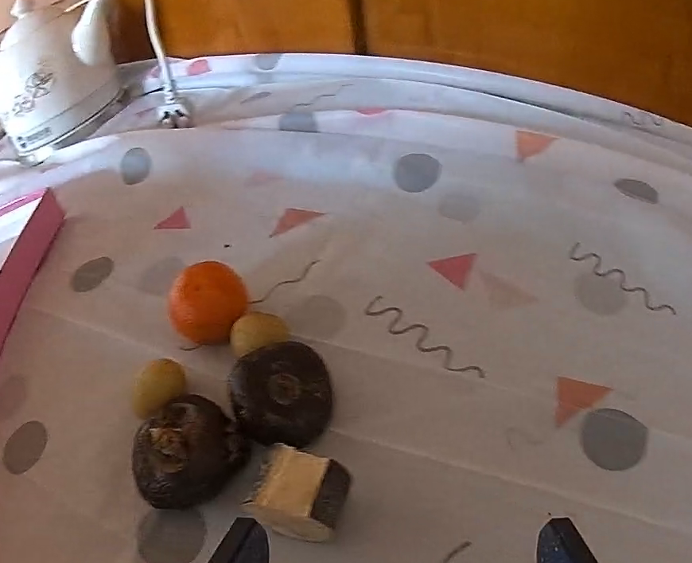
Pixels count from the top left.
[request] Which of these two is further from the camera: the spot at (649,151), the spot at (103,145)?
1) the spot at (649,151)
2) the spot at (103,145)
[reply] 2
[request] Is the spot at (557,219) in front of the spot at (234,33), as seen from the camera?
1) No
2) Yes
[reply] 2
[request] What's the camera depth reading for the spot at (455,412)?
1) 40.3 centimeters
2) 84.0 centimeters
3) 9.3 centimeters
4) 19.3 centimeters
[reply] 4
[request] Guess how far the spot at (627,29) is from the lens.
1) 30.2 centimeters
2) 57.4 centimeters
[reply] 1
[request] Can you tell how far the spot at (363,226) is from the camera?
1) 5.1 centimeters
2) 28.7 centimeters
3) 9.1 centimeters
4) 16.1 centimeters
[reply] 2
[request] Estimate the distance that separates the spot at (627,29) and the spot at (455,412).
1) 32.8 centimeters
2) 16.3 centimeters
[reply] 1
